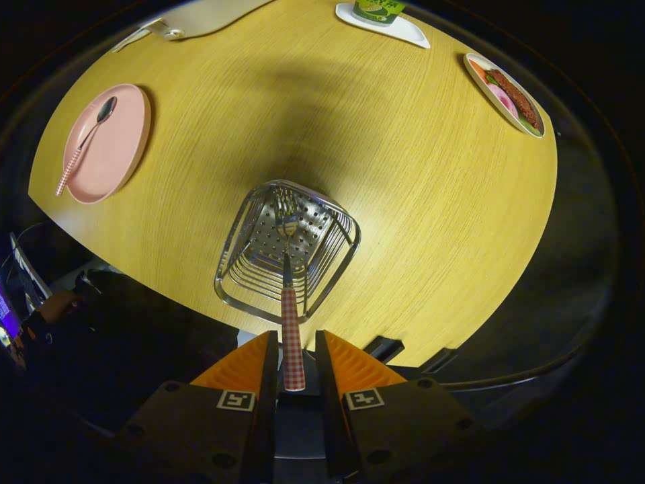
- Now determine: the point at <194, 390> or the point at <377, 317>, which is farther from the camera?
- the point at <377, 317>
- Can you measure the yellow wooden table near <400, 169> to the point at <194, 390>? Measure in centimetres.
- 26.1 cm
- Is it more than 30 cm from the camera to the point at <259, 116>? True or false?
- false
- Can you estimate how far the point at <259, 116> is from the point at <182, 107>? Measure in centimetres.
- 10.5 cm
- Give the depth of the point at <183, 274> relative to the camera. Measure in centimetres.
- 24.9 cm
